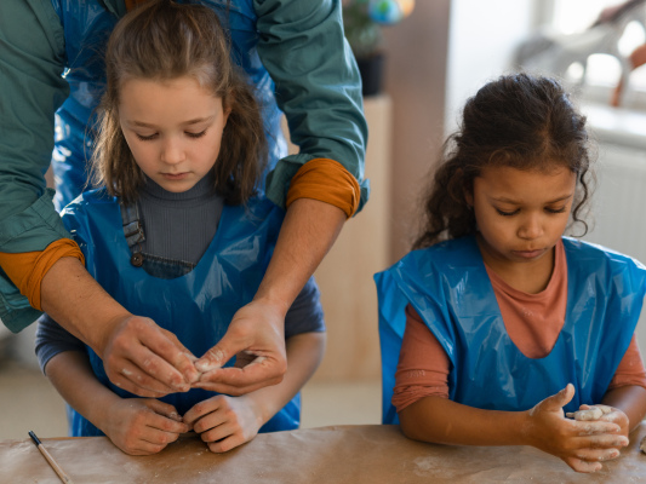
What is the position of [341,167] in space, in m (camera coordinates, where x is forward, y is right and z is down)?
(1.25, 0.03, -0.11)

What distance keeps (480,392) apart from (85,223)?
2.27 feet

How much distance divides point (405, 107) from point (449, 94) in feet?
0.62

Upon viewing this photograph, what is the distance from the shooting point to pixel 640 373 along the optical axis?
132cm

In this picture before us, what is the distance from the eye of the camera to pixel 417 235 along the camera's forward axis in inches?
59.3

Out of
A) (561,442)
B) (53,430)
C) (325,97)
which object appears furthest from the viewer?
(53,430)

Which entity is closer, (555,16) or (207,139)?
(207,139)

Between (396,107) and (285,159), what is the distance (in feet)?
5.64

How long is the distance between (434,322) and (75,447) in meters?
0.57

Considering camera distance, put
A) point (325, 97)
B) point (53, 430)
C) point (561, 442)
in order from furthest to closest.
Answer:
1. point (53, 430)
2. point (325, 97)
3. point (561, 442)

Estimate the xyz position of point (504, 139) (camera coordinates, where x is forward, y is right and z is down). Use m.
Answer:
(1.23, 0.28, -0.16)

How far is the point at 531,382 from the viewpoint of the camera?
51.5 inches

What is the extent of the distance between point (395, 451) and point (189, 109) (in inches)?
22.5

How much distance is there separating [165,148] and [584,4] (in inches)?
88.2

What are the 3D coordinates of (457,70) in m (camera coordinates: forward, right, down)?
(2.75, 0.46, -0.58)

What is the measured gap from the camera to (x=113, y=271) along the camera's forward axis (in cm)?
129

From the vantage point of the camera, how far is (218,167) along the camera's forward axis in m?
1.31

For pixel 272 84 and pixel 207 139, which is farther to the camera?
pixel 272 84

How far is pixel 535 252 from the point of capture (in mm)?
1258

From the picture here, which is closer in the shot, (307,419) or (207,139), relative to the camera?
(207,139)

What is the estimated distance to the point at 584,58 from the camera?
272 cm

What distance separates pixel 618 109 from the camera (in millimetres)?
2791

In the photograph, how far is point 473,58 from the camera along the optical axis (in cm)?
279
